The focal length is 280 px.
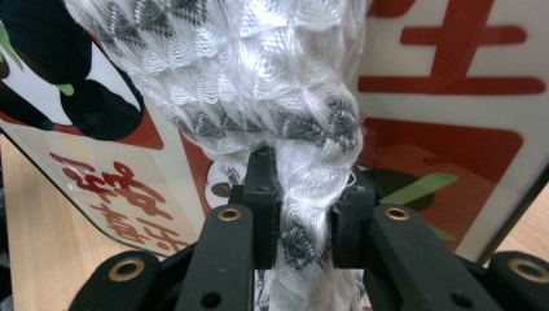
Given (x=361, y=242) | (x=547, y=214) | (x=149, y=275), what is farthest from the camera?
(x=547, y=214)

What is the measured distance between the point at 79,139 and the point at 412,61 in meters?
0.182

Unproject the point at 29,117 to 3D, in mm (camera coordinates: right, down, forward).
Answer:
(-149, -24, 171)

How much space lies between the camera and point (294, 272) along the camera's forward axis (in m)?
0.081

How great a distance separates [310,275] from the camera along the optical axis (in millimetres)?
80

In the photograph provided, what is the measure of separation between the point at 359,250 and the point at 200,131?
0.059 m

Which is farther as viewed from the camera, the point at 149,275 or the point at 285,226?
the point at 285,226

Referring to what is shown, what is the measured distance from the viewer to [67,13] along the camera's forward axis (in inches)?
4.21

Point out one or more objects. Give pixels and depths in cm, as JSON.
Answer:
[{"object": "board", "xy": [453, 97], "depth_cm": 8.0}, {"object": "bunched cloth", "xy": [259, 83], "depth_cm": 6.8}]

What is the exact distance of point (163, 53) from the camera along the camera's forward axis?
0.250ft

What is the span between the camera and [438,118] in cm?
8.6

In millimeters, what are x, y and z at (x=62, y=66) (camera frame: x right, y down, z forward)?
(-97, -42, 129)

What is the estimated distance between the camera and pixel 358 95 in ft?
0.278

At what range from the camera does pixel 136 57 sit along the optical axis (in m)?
0.078

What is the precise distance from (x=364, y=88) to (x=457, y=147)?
39 millimetres

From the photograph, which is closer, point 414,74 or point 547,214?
point 414,74

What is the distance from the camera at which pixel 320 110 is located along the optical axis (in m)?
0.068

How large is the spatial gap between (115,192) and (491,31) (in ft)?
0.732
